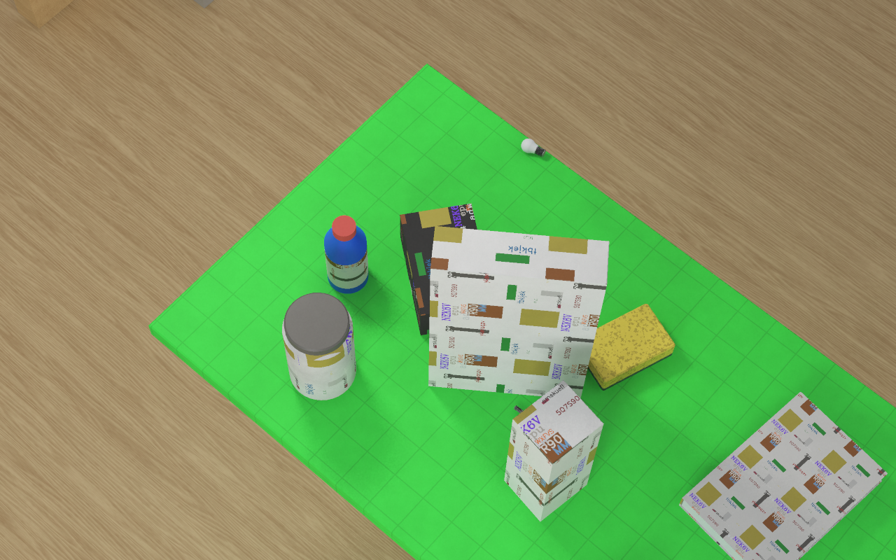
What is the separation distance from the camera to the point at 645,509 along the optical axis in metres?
1.998

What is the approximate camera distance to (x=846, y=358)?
2.931 m

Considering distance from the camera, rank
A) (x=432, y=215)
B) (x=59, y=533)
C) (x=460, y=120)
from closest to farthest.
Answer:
(x=432, y=215), (x=460, y=120), (x=59, y=533)

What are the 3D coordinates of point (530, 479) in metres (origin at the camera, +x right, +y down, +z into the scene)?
(0.097, 0.235, 1.915)

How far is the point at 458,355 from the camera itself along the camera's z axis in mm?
1974

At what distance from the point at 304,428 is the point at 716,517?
520 mm

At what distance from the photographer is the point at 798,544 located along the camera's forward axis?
195.2cm

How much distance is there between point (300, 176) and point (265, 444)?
1.793 feet

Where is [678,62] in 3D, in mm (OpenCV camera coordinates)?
(457, -431, 3217)

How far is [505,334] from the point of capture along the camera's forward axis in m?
1.911

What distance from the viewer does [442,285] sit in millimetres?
1811

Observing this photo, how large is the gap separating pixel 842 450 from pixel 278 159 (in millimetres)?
1430

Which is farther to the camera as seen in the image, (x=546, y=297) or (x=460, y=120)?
(x=460, y=120)

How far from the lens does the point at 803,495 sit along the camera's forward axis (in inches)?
77.98

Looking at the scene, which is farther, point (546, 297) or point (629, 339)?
point (629, 339)

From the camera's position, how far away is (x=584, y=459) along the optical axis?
190.0cm

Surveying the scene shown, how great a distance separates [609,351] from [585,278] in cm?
30.6
